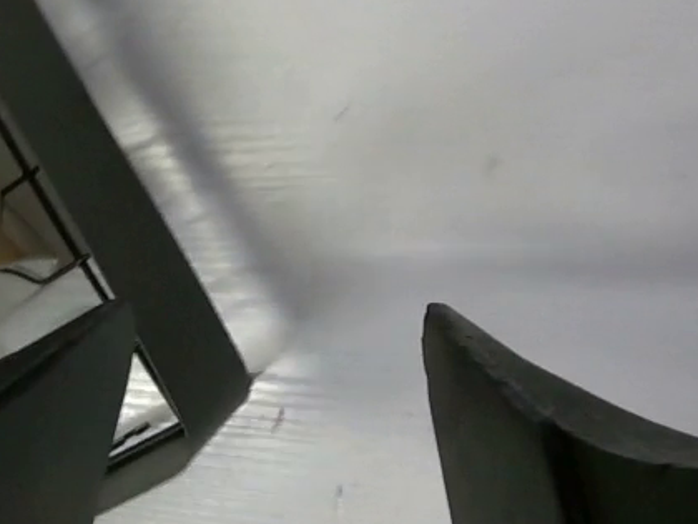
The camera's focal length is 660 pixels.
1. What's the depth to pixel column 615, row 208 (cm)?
~21 centimetres
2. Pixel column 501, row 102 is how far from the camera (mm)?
~213 millimetres
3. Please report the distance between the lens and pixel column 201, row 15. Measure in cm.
~22 centimetres
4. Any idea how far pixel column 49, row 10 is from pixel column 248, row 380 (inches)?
~6 inches
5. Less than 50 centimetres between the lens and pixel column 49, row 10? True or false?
true
